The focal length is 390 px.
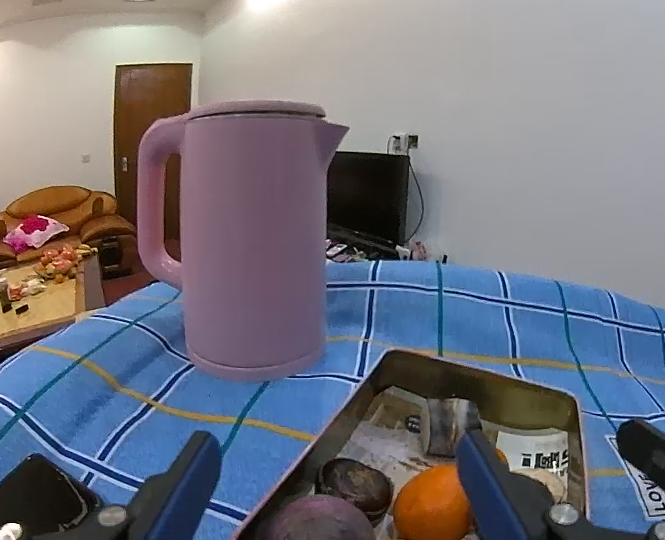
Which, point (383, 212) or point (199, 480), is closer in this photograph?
point (199, 480)

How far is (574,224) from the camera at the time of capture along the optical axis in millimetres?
1296

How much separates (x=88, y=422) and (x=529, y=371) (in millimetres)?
393

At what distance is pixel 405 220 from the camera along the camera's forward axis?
1.837 metres

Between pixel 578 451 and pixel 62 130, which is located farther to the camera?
pixel 62 130

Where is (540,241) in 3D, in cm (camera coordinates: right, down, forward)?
(83.8, -14.4, 142.1)

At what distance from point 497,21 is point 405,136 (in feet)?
2.519

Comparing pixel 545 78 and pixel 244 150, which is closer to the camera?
pixel 244 150

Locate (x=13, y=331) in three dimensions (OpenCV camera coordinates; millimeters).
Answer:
(-1118, 156, 1009)

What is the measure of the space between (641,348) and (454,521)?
389mm

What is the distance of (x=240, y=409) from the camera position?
268 mm

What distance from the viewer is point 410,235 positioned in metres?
1.943

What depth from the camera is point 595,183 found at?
1203mm

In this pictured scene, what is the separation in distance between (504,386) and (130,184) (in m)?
4.320

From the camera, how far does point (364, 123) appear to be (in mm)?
2093

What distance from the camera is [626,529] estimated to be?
0.495 feet

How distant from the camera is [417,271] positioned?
1.469 ft
